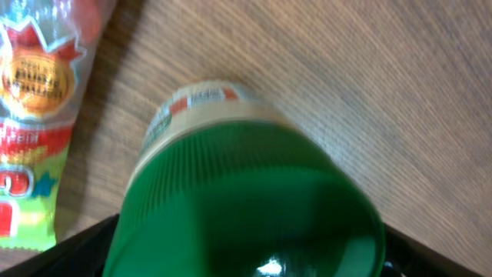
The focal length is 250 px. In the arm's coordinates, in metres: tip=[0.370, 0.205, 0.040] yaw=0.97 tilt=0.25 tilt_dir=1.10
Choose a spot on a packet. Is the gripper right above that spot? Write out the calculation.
Packet: pixel (50, 28)
Spot straight below the gripper: (221, 165)
Offset right in the picture ≈ -0.056 m
Offset up in the picture ≈ 0.069 m
Picture right, in the arm's axes = (cos(yaw), sin(yaw)) = (cos(0.97), sin(0.97)) = (0.565, 0.825)
Picture up, in the arm's axes = (-sin(yaw), cos(yaw)) = (-0.825, 0.565)
Move = offset right * picture right + offset up * picture up = -0.056 * (0.565, 0.825) + 0.069 * (-0.825, 0.565) = (-0.089, -0.007) m
Goal = tip + move = (0.370, 0.205) + (-0.089, -0.007) = (0.281, 0.198) m
Distance to move = sqrt((-0.089)^2 + (-0.007)^2) = 0.089 m
Lined up (within 0.02 m)? 0.089 >= 0.02, so no
